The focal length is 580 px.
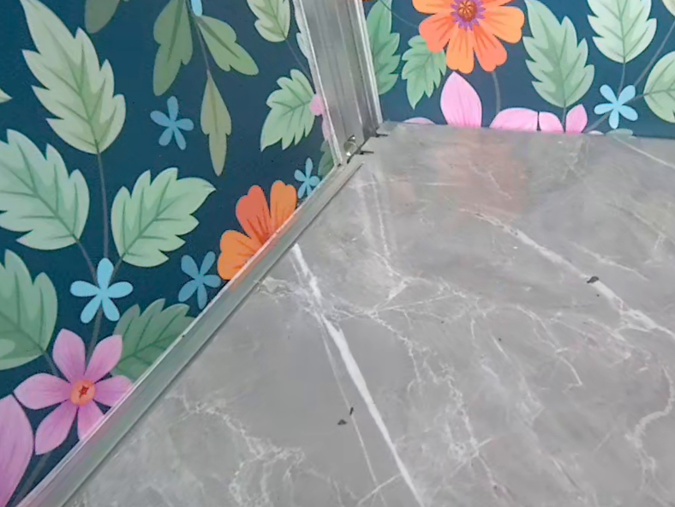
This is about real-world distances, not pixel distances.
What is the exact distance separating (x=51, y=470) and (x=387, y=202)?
22.5 centimetres

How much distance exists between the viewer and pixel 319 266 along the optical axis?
1.114 ft

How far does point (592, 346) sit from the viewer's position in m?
0.238

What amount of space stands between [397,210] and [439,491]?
0.194 metres

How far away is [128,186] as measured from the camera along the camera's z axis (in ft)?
1.217

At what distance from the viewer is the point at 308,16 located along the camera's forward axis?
18.93 inches

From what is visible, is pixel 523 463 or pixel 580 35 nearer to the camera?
pixel 523 463

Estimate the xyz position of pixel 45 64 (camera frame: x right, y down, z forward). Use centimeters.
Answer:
(-13.0, -8.2, 32.9)

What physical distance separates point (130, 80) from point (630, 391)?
0.308 meters

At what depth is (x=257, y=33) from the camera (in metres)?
0.447

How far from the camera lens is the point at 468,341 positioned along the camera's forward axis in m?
0.262

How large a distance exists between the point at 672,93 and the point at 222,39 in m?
0.314

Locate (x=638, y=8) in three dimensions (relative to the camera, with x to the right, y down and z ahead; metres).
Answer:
(0.207, -0.160, 0.370)

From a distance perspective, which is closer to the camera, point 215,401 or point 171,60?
point 215,401

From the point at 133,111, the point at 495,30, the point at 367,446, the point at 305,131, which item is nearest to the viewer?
the point at 367,446

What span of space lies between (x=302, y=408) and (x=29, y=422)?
0.502ft

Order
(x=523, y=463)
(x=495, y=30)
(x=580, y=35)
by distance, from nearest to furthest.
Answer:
(x=523, y=463), (x=580, y=35), (x=495, y=30)

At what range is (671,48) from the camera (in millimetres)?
370

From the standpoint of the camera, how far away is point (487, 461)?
209 millimetres

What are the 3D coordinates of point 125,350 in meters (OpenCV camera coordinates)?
(-0.115, 0.055, 0.376)

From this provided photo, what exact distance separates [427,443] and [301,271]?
141 millimetres

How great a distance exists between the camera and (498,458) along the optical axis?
0.683 ft

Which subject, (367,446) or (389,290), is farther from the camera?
(389,290)
